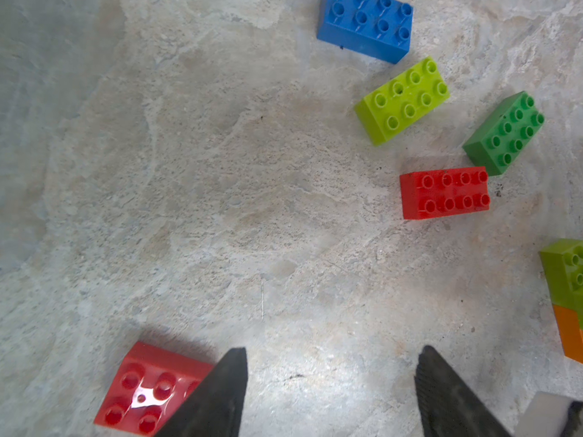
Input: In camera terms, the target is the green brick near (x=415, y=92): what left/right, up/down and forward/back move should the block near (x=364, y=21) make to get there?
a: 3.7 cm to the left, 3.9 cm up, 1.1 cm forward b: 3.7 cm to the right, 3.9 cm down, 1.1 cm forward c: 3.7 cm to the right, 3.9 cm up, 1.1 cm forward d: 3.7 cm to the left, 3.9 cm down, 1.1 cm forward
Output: b
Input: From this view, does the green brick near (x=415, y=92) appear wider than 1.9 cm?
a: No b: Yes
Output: b
